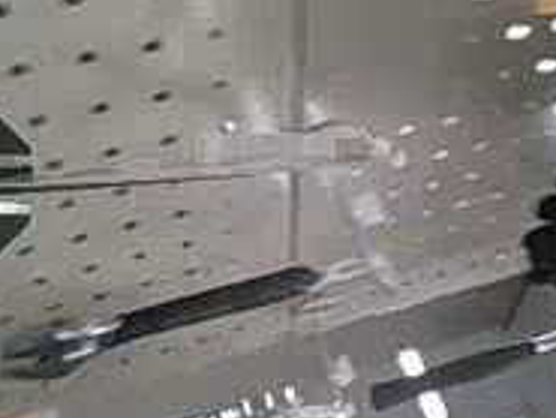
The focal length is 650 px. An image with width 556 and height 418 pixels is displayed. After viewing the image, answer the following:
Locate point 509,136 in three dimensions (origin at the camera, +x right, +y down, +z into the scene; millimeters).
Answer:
(151, -47, 420)

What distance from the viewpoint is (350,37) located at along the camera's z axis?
32.2cm

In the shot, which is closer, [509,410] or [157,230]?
[157,230]

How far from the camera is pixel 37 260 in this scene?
1.214ft

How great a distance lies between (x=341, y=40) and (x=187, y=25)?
7.9 cm

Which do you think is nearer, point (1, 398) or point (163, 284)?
point (163, 284)

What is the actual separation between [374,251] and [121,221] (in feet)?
0.47

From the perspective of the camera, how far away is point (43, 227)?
35.3 cm

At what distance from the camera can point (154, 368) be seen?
49.8cm

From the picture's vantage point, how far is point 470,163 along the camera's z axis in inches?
16.91

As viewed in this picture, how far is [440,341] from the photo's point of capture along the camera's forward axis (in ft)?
10.68

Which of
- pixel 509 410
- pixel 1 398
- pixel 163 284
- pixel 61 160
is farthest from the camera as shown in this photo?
pixel 509 410

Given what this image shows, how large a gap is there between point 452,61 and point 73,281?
0.25 meters

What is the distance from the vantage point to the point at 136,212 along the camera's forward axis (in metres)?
0.37

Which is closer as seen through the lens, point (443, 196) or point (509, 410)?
point (443, 196)

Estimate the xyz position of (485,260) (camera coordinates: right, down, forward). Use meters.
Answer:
(0.172, 0.042, 0.537)

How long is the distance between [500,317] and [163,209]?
293.2cm

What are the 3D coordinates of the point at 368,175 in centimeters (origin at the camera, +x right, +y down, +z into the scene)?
(5.7, -2.1, 40.7)

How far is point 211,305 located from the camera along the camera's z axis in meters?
0.30

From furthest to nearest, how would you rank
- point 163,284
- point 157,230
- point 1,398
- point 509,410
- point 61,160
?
point 509,410 → point 1,398 → point 163,284 → point 157,230 → point 61,160

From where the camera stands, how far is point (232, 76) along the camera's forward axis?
1.042 ft

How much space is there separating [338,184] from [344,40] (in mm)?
105

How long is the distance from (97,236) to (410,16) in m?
0.21
